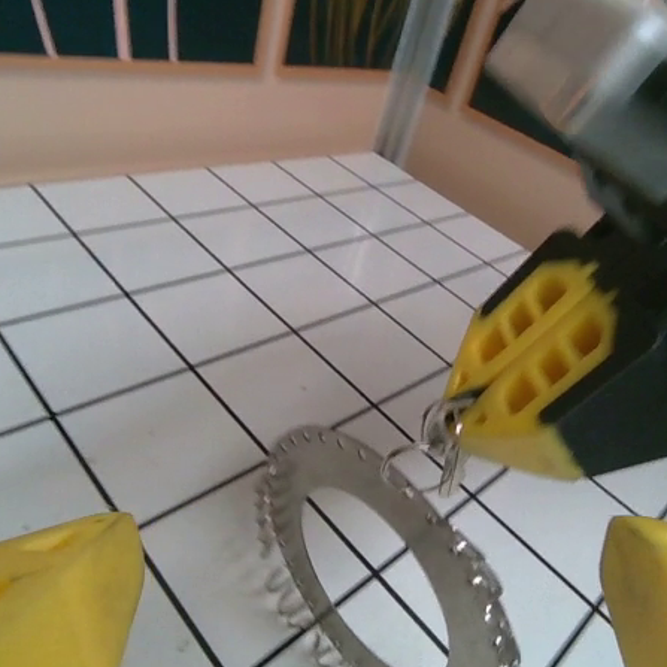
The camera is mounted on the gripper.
is the metal disc at 493,657 left of the jaws
Yes or no? Answer: No.
How far to go forward till I'm level with the metal disc at 493,657? Tell me briefly. Answer: Close to 54 millimetres.
Would you say the end effector should go up or down, in its camera view, to point directly at the metal disc at 493,657? Tell me briefly. Answer: Camera frame says down.
